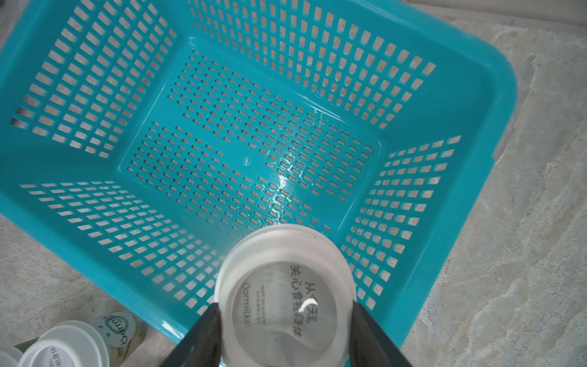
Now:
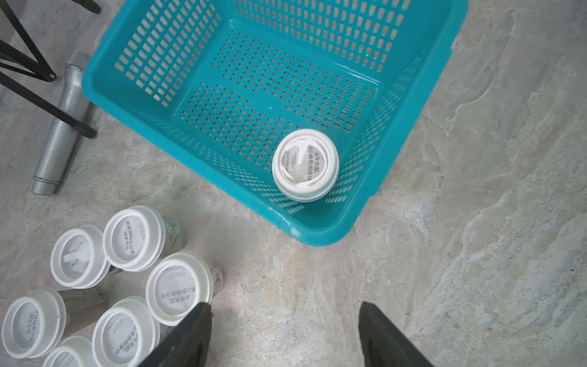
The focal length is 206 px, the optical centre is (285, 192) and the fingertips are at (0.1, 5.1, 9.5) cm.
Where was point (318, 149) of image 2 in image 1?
[314, 270]
